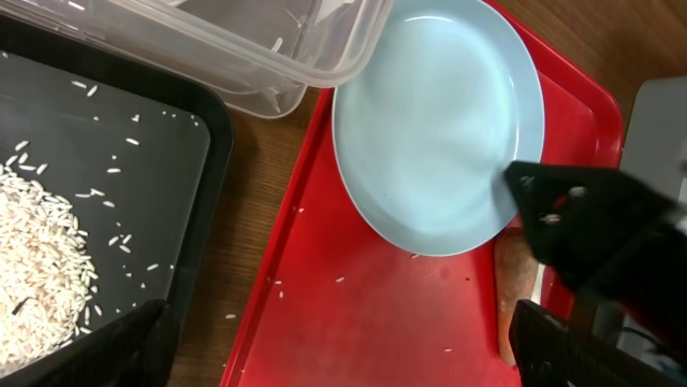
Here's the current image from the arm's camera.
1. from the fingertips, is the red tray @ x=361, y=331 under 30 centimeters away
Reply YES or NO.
YES
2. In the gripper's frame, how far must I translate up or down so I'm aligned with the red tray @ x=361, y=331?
13.3 centimeters down
